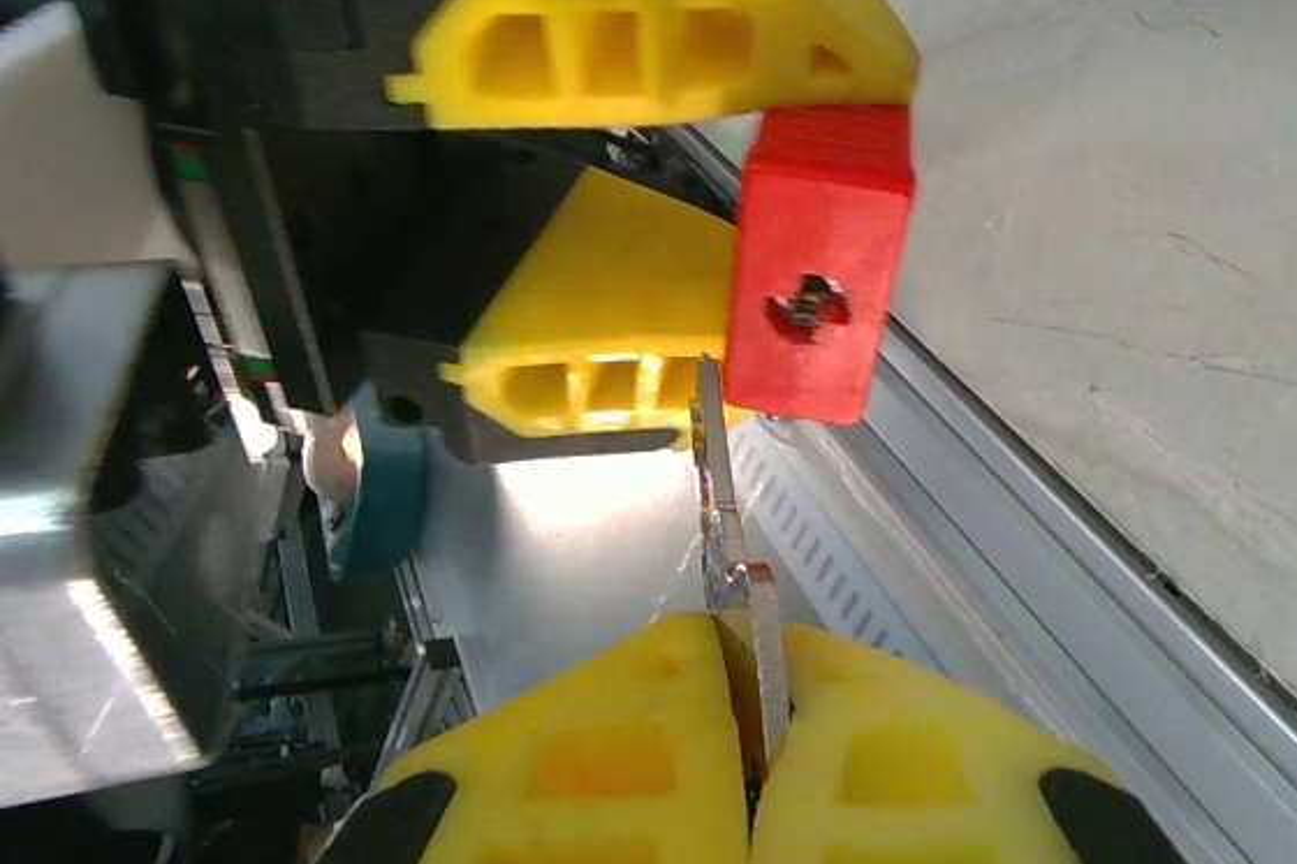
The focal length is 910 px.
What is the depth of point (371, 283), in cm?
14.3
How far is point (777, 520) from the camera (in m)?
0.457
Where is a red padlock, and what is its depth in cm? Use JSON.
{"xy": [825, 181], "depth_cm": 10.5}
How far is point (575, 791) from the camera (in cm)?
7.2
